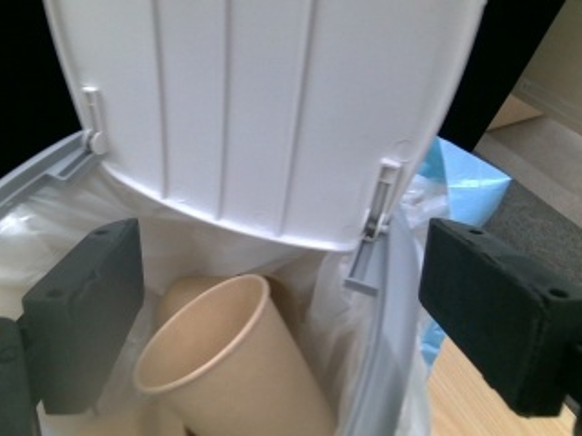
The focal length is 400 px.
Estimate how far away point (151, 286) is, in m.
0.283
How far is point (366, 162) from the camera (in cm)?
15.1
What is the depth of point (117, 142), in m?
0.205
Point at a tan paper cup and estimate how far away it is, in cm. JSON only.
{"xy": [222, 367], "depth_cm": 15.1}
